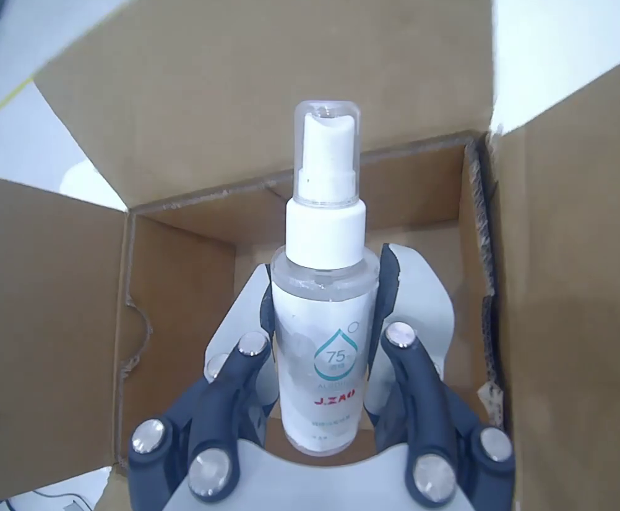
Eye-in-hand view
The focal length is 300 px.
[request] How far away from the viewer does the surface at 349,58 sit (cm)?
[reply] approximately 16.3 centimeters
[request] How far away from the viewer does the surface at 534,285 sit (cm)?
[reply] approximately 13.3 centimeters
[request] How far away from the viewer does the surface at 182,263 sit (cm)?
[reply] approximately 34.3 centimeters
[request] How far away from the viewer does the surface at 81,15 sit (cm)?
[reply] approximately 211.0 centimeters
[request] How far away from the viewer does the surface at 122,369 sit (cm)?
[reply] approximately 28.0 centimeters
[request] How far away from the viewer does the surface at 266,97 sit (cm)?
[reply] approximately 18.9 centimeters
